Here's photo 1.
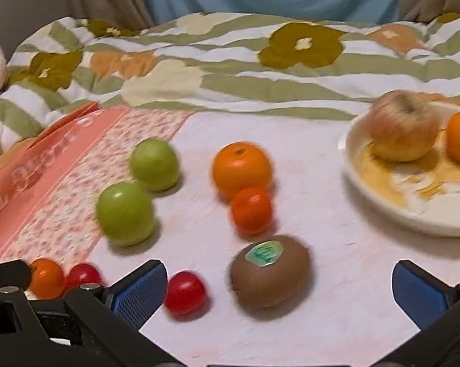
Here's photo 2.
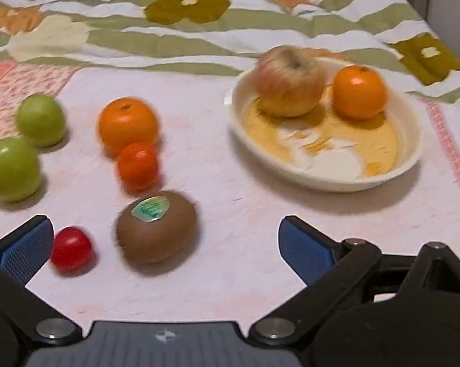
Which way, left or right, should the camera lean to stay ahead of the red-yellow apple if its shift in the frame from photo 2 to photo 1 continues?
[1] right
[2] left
1
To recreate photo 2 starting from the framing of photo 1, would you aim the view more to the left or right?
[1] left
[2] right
2
